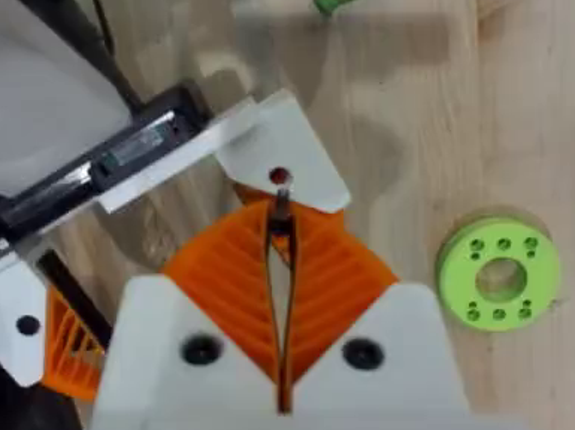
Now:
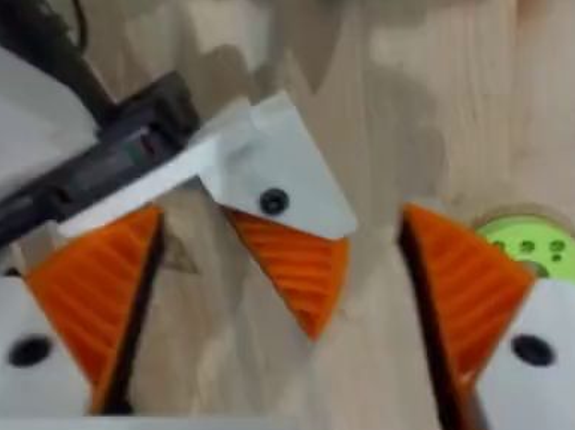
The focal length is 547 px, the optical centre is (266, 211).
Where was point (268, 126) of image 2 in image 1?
[271, 114]
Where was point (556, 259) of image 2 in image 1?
[530, 254]
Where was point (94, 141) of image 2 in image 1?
[129, 123]
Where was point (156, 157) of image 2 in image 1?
[180, 137]
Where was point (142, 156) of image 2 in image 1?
[169, 135]
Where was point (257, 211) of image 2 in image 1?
[265, 184]
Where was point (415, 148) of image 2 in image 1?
[397, 157]
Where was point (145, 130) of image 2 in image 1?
[171, 114]
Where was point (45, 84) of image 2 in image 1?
[91, 69]
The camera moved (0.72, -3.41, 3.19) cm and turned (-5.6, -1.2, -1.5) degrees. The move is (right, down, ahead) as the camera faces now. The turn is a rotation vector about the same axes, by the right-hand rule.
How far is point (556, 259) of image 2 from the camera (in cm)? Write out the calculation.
Match in image 1: (530, 254)
Lens distortion: small
Corrected for the turn = (530, 254) rotated by (5.6, 1.2, 1.5) degrees = (543, 208)
Disparity in y = 208 − 259 = -51 px
Pixels from centre = 208 − 211 = -3 px
Depth = (focal length × move down − pixels from centre × move ahead) ÷ disparity = (547 × (-3.41) − (-3) × 3.19) ÷ (-51) = (-1865.27 − (-9.57)) ÷ (-51) = -1855.7 ÷ (-51) = 36.4 cm
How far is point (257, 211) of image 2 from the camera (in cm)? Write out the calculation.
Match in image 1: (265, 184)
Lens distortion: small
Corrected for the turn = (265, 184) rotated by (5.6, 1.2, 1.5) degrees = (278, 130)
Disparity in y = 130 − 211 = -81 px
Pixels from centre = 130 − 211 = -81 px
Depth = (focal length × move down − pixels from centre × move ahead) ÷ disparity = (547 × (-3.41) − (-81) × 3.19) ÷ (-81) = (-1865.27 − (-258.39)) ÷ (-81) = -1606.88 ÷ (-81) = 19.8 cm
